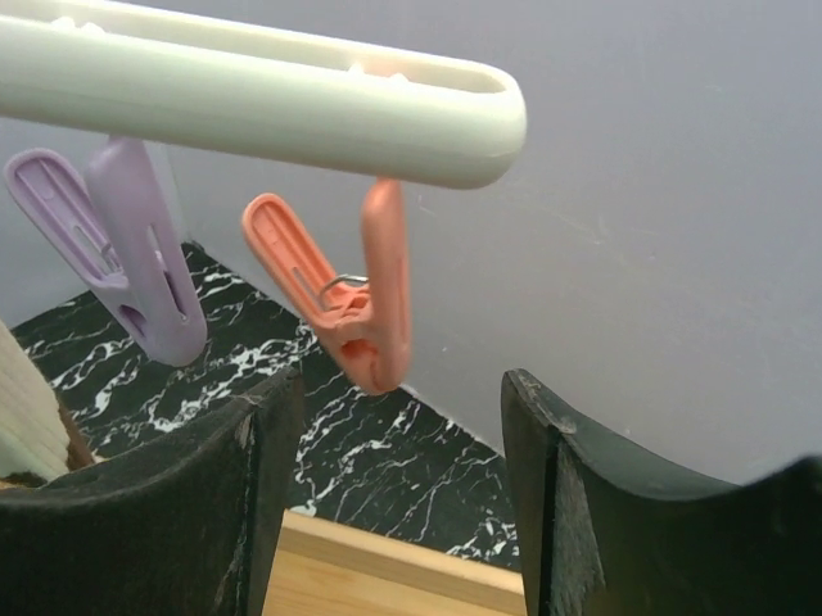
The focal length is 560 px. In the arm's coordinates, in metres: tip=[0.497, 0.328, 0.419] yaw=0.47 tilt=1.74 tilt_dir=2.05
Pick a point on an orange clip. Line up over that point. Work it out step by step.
Orange clip: at (357, 315)
Where the gripper would land: (399, 379)
Gap right in the image ~ -0.010 m
Gap up in the image ~ -0.003 m
Image right, in the arm's axes = (cos(yaw), sin(yaw)) = (cos(0.47), sin(0.47)) = (0.892, 0.453)
Image up, in the arm's axes = (-sin(yaw), cos(yaw)) = (-0.453, 0.892)
Move = gap right * image right + gap up * image up = -0.010 * (0.892, 0.453) + (-0.003) * (-0.453, 0.892) = (-0.008, -0.007) m
Goal = tip + move = (0.497, 0.328) + (-0.008, -0.007) = (0.489, 0.321) m
Distance to move = sqrt((-0.008)**2 + (-0.007)**2) = 0.011 m
Lined up before the move (within 0.02 m)? 0.011 < 0.02, so yes
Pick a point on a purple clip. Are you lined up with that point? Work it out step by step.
Purple clip: at (104, 221)
Where the gripper would land: (399, 379)
Gap right in the image ~ -0.062 m
Gap up in the image ~ -0.003 m
Image right, in the arm's axes = (cos(yaw), sin(yaw)) = (cos(0.47), sin(0.47)) = (0.892, 0.453)
Image up, in the arm's axes = (-sin(yaw), cos(yaw)) = (-0.453, 0.892)
Move = gap right * image right + gap up * image up = -0.062 * (0.892, 0.453) + (-0.003) * (-0.453, 0.892) = (-0.054, -0.031) m
Goal = tip + move = (0.497, 0.328) + (-0.054, -0.031) = (0.443, 0.297) m
Distance to move = sqrt((-0.054)**2 + (-0.031)**2) = 0.062 m
Lined up (within 0.02 m)? 0.062 >= 0.02, so no
